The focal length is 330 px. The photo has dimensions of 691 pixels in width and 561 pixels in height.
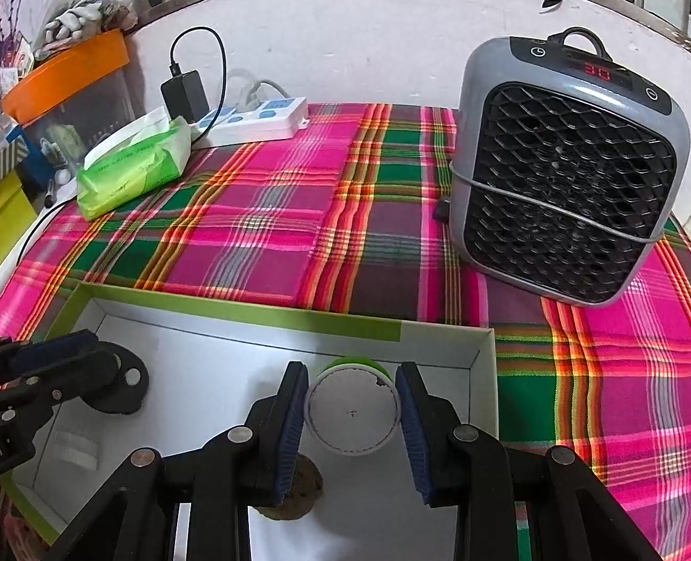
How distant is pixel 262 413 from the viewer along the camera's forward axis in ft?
0.287

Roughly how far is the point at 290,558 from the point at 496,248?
172 mm

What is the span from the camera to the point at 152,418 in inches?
5.49

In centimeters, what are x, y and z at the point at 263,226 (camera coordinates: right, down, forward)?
(-5.8, -3.8, 22.6)

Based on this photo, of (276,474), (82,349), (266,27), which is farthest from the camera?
(266,27)

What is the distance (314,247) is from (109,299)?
13.9 cm

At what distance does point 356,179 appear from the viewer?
26.1cm

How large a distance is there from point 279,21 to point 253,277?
0.387 metres

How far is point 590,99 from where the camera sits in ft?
0.280

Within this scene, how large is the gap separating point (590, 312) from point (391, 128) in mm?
269

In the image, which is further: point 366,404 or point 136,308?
point 136,308

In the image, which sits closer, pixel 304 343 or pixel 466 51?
pixel 304 343

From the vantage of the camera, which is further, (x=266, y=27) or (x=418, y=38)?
(x=266, y=27)

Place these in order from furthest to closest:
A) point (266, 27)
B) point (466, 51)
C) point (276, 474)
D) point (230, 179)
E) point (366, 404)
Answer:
point (266, 27) → point (466, 51) → point (230, 179) → point (366, 404) → point (276, 474)

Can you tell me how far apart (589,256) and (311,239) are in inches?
6.55

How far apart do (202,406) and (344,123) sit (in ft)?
1.059

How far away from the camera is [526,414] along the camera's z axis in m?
0.127

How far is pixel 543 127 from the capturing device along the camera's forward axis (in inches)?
4.13

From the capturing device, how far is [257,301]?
185 millimetres

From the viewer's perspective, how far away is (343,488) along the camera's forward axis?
11.6 cm

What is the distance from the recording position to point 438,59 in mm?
339

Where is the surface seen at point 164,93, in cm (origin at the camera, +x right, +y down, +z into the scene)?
(-22.3, -23.3, 31.4)

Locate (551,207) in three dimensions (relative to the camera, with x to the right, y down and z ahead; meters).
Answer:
(0.091, -0.033, 0.123)
